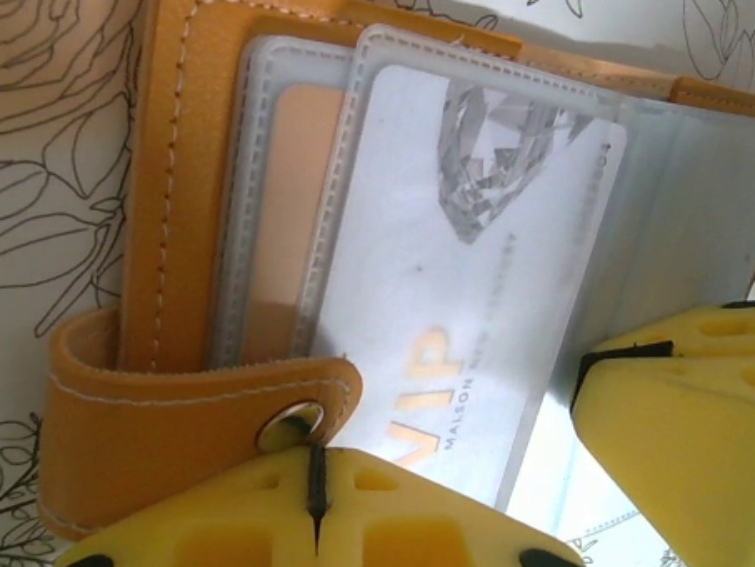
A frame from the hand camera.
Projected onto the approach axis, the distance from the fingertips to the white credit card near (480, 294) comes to 2.0 centimeters.
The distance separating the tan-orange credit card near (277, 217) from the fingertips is 4.0 centimeters.
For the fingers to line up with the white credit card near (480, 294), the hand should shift 2.6 centimeters to the right.
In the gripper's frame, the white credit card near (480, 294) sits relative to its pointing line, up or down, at 2.0 centimeters up.
